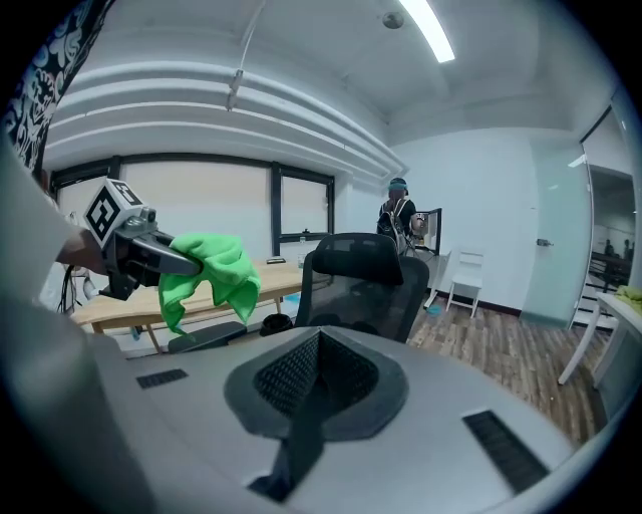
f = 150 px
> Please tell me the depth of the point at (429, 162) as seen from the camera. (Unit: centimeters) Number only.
184.8
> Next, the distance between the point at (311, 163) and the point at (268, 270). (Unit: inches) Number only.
55.4
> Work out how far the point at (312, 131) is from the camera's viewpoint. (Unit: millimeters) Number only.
1313
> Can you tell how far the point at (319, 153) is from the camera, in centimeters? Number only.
163.7
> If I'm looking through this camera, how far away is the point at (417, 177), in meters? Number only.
2.053
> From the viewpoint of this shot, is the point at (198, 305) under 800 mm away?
Yes
